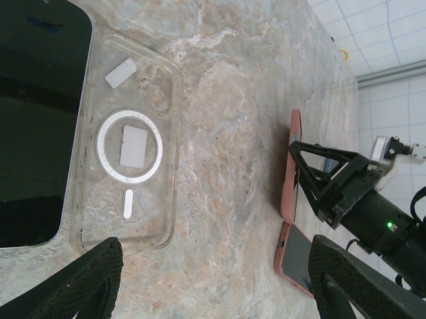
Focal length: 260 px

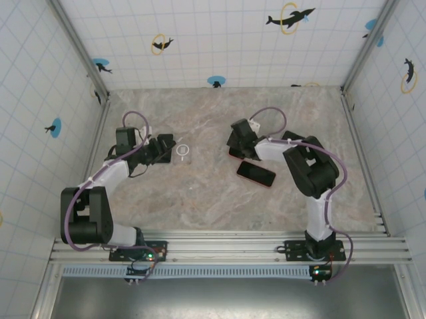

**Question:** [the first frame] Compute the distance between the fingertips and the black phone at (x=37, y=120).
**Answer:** 0.123 m

